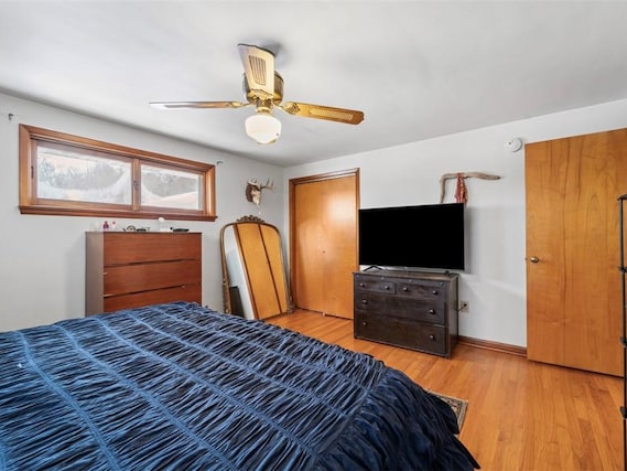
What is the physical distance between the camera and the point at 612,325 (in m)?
2.17

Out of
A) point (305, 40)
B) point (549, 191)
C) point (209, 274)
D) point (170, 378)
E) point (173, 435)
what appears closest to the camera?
point (173, 435)

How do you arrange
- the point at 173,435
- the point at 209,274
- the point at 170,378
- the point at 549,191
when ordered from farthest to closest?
the point at 209,274 → the point at 549,191 → the point at 170,378 → the point at 173,435

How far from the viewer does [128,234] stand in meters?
2.68

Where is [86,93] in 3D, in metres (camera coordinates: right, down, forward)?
(-1.77, -1.11, 2.31)

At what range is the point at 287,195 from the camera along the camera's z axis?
475cm

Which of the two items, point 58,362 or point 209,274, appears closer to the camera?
point 58,362

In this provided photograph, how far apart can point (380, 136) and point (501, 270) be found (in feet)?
6.36

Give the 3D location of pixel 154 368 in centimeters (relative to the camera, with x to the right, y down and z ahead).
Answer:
(-64, 54, 118)

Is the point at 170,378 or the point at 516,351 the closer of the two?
the point at 170,378

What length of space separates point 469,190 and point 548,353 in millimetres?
1691

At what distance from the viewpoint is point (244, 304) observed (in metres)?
3.93

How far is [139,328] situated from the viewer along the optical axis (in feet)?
5.52

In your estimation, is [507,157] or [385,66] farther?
[507,157]

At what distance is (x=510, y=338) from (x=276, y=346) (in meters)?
2.64

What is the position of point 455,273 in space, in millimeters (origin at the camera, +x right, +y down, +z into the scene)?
(1598, 421, 3080)

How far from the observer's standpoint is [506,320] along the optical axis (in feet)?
9.13

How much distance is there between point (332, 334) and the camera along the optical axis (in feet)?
11.3

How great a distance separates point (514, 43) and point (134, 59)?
2321mm

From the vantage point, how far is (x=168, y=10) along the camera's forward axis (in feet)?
4.73

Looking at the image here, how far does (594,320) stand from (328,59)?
9.63ft

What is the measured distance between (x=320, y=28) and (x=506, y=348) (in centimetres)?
322

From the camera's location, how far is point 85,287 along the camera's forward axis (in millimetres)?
2754
